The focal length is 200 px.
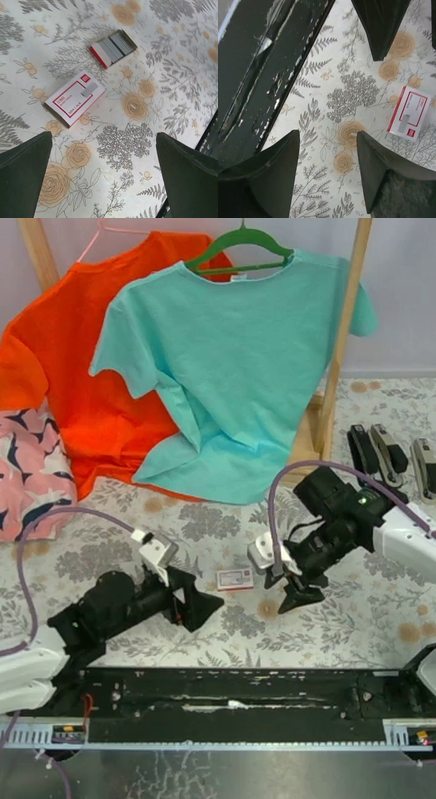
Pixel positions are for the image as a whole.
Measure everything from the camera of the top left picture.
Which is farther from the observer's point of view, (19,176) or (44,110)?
(44,110)

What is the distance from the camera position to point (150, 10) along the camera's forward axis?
0.378m

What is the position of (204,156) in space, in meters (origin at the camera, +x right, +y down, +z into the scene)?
(0.048, 0.024, 0.098)

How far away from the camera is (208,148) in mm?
301

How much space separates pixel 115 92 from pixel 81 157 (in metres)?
0.100

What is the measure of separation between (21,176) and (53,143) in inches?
4.40

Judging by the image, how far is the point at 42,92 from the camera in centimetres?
22.3

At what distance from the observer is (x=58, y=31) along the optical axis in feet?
0.871

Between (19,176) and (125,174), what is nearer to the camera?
(19,176)

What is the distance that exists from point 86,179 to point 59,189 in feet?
0.100

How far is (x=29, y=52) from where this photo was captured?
0.770 ft

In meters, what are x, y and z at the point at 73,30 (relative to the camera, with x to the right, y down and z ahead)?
(-0.051, -0.112, 0.278)

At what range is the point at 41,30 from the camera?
0.254 m

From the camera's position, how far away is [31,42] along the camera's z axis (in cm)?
24.1

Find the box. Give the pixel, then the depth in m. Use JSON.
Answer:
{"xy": [73, 97], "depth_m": 0.224}

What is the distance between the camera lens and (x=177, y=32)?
1.279 feet

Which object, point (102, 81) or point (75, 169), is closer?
point (75, 169)

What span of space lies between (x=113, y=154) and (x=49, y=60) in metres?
0.139
